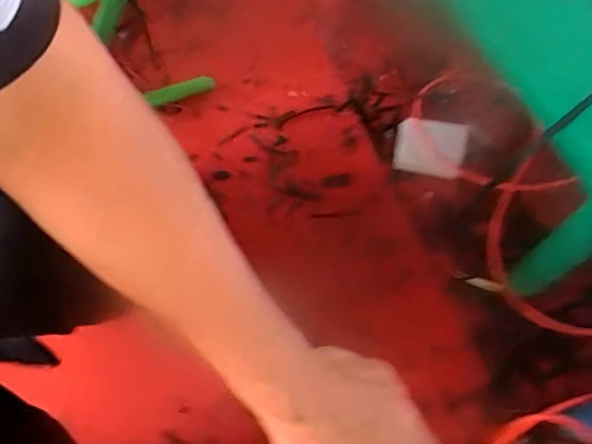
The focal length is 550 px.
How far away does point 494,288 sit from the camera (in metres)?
0.971

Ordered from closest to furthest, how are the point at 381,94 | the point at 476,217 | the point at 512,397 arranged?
the point at 512,397 < the point at 476,217 < the point at 381,94

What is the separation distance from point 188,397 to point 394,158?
58.4cm

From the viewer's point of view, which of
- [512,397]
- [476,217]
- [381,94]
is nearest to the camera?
[512,397]

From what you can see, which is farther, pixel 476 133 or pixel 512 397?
pixel 476 133

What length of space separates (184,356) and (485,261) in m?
0.561

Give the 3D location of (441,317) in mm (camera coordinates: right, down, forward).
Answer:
(257, 169, 963)

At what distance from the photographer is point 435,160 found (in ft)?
3.460

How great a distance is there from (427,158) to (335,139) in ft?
0.608

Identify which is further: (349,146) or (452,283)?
(349,146)

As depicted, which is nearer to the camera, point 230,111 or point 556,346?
point 556,346

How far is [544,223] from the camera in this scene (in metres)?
0.977

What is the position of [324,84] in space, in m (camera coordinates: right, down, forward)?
(0.058, -0.285, 1.126)

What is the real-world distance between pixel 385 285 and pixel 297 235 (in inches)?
7.63

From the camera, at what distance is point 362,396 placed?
305 millimetres

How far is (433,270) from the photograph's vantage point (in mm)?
987

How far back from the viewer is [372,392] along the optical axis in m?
0.310

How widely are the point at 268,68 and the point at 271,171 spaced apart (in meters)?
0.247

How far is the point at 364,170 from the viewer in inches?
41.83

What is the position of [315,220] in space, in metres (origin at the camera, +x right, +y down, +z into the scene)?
(0.037, -0.003, 1.056)

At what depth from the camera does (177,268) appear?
0.260 meters

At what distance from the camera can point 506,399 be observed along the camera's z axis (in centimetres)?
90.7

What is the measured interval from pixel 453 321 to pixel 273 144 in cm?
48.6
